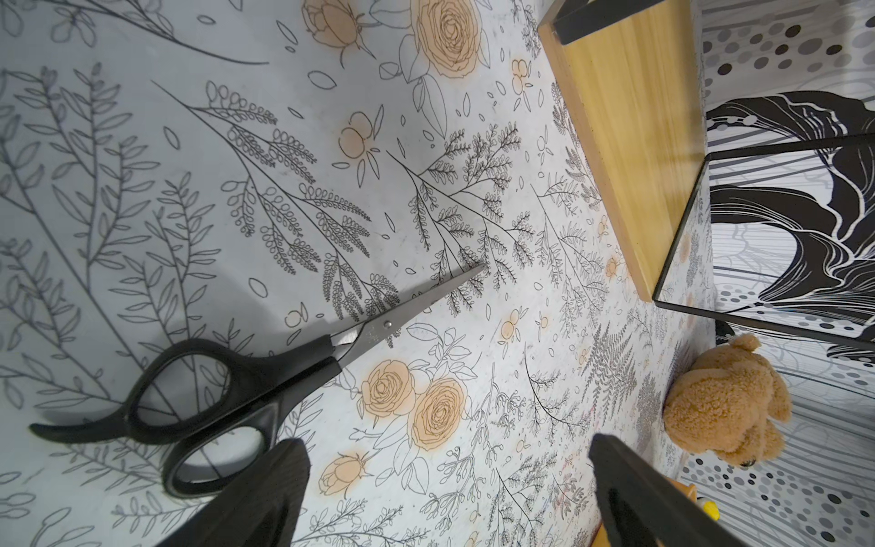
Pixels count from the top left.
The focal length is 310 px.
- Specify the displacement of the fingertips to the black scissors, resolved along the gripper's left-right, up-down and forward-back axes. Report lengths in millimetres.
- 60 millimetres left, 8 millimetres up, 19 millimetres forward
